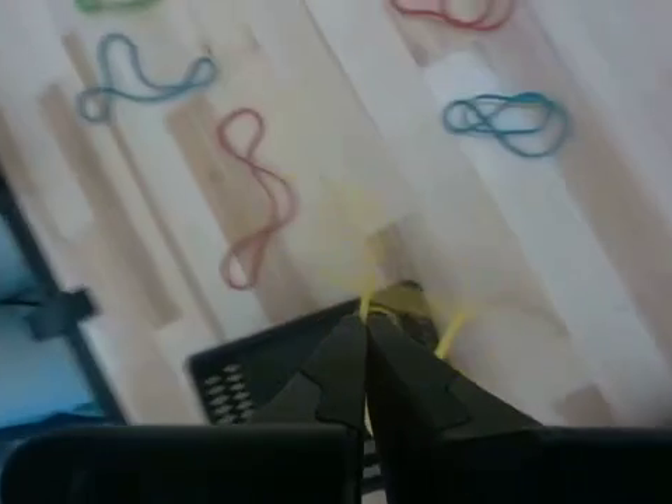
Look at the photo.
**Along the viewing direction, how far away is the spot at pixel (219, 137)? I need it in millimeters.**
around 333 millimeters

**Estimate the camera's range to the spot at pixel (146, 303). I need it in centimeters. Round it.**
around 35 centimeters

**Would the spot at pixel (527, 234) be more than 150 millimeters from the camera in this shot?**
yes

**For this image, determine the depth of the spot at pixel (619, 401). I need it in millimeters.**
around 299 millimeters

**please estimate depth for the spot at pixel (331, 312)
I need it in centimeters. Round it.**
around 29 centimeters

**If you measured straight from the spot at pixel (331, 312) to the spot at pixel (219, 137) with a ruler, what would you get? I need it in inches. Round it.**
around 6 inches

